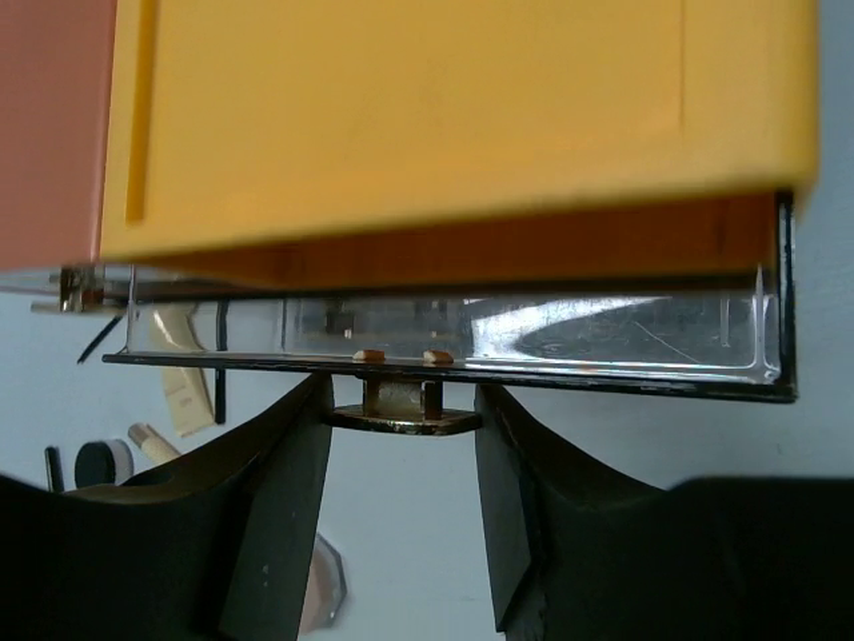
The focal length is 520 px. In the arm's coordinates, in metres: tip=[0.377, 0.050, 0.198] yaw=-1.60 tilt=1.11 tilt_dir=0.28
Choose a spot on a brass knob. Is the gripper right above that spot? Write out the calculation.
Brass knob: pixel (400, 401)
Where the gripper would land: (405, 386)
Gap right in the image ~ 0.010 m
Gap up in the image ~ -0.004 m
Image right, in the arm's axes = (cos(yaw), sin(yaw)) = (cos(-1.60), sin(-1.60)) = (-0.029, -1.000)
Image up, in the arm's axes = (-sin(yaw), cos(yaw)) = (1.000, -0.029)
Move = gap right * image right + gap up * image up = 0.010 * (-0.029, -1.000) + (-0.004) * (1.000, -0.029) = (-0.004, -0.010) m
Goal = tip + move = (0.377, 0.050) + (-0.004, -0.010) = (0.373, 0.040) m
Length of the move = sqrt((-0.004)**2 + (-0.010)**2) = 0.011 m
Lined up (within 0.02 m)? 0.011 < 0.02, so yes
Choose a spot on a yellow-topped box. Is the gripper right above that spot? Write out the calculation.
Yellow-topped box: pixel (441, 120)
Where the gripper would land: (405, 386)
Gap right in the image ~ 0.043 m
Gap up in the image ~ 0.043 m
Image right, in the arm's axes = (cos(yaw), sin(yaw)) = (cos(-1.60), sin(-1.60)) = (-0.029, -1.000)
Image up, in the arm's axes = (-sin(yaw), cos(yaw)) = (1.000, -0.029)
Move = gap right * image right + gap up * image up = 0.043 * (-0.029, -1.000) + 0.043 * (1.000, -0.029) = (0.042, -0.044) m
Goal = tip + move = (0.377, 0.050) + (0.042, -0.044) = (0.419, 0.006) m
Length of the move = sqrt(0.042**2 + (-0.044)**2) = 0.061 m
Lined up (within 0.02 m)? 0.061 >= 0.02, so no
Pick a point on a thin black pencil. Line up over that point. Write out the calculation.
Thin black pencil: pixel (220, 394)
Where the gripper would land: (405, 386)
Gap right in the image ~ -0.320 m
Gap up in the image ~ 0.000 m
Image right, in the arm's axes = (cos(yaw), sin(yaw)) = (cos(-1.60), sin(-1.60)) = (-0.029, -1.000)
Image up, in the arm's axes = (-sin(yaw), cos(yaw)) = (1.000, -0.029)
Move = gap right * image right + gap up * image up = -0.320 * (-0.029, -1.000) + 0.000 * (1.000, -0.029) = (0.009, 0.320) m
Goal = tip + move = (0.377, 0.050) + (0.009, 0.320) = (0.386, 0.370) m
Length of the move = sqrt(0.009**2 + 0.320**2) = 0.320 m
Lined up to begin with (within 0.02 m)? 0.320 >= 0.02, so no
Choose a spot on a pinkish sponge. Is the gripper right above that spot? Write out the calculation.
Pinkish sponge: pixel (324, 588)
Where the gripper would land: (405, 386)
Gap right in the image ~ -0.179 m
Gap up in the image ~ -0.135 m
Image right, in the arm's axes = (cos(yaw), sin(yaw)) = (cos(-1.60), sin(-1.60)) = (-0.029, -1.000)
Image up, in the arm's axes = (-sin(yaw), cos(yaw)) = (1.000, -0.029)
Move = gap right * image right + gap up * image up = -0.179 * (-0.029, -1.000) + (-0.135) * (1.000, -0.029) = (-0.130, 0.183) m
Goal = tip + move = (0.377, 0.050) + (-0.130, 0.183) = (0.247, 0.233) m
Length of the move = sqrt((-0.130)**2 + 0.183**2) = 0.224 m
Lined up (within 0.02 m)? 0.224 >= 0.02, so no
